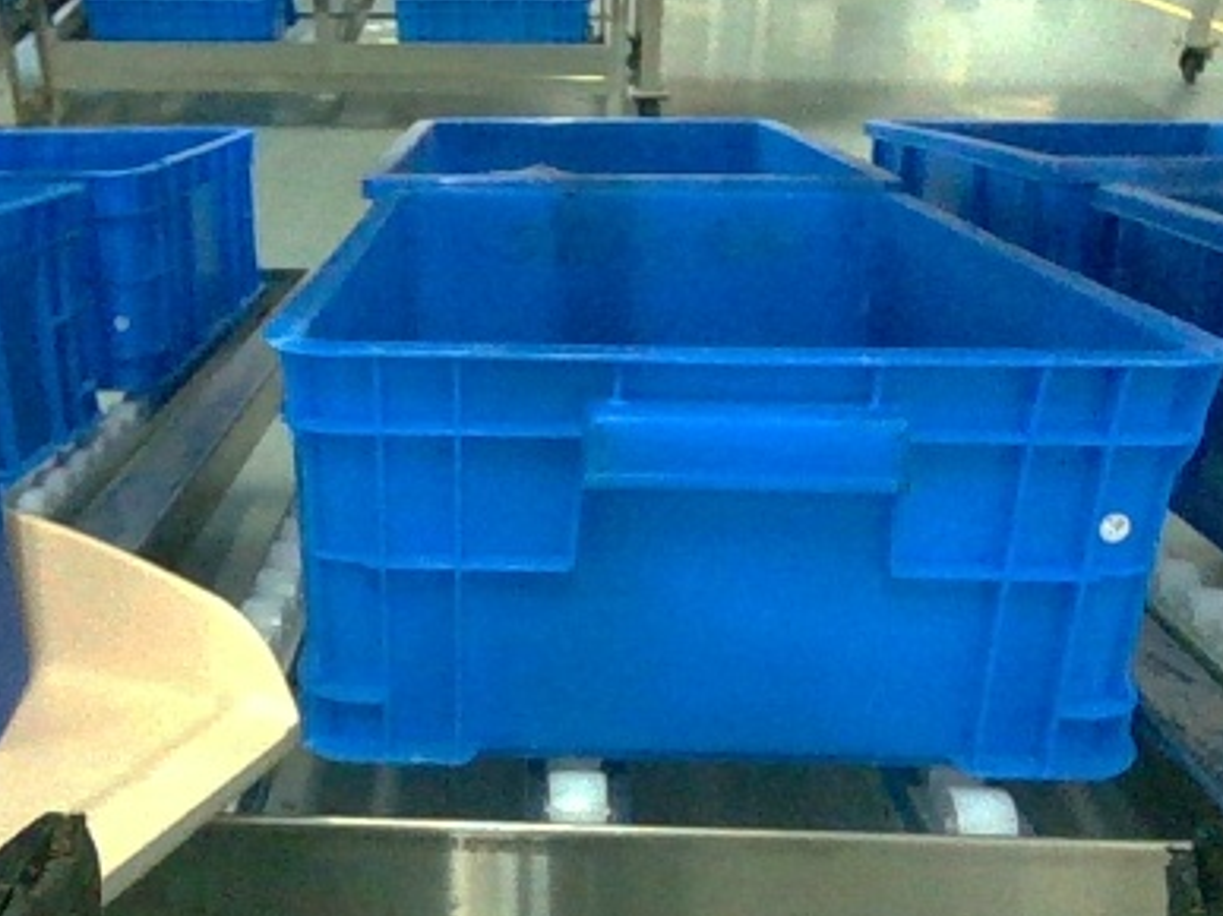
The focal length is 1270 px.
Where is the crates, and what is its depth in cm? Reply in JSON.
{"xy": [737, 469], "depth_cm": 40.6}
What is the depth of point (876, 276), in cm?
80.3
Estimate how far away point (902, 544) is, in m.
0.436
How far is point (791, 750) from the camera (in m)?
0.478
